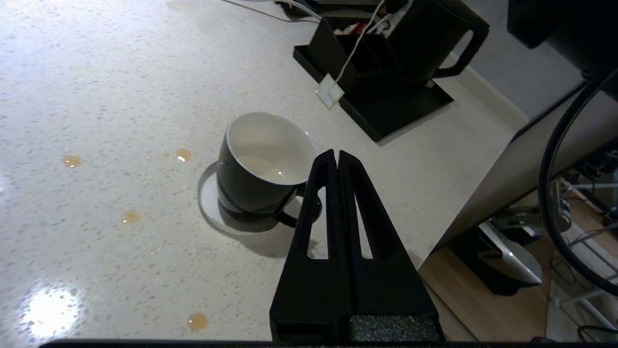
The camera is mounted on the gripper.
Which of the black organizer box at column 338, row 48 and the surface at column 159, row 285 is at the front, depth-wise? The surface at column 159, row 285.
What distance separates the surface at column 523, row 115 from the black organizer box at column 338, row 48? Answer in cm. 67.3 cm.
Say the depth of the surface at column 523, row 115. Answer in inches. 34.9 in.
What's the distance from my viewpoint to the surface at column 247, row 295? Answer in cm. 29.5 cm.
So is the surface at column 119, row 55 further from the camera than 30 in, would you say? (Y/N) N.
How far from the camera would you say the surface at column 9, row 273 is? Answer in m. 0.229 m.
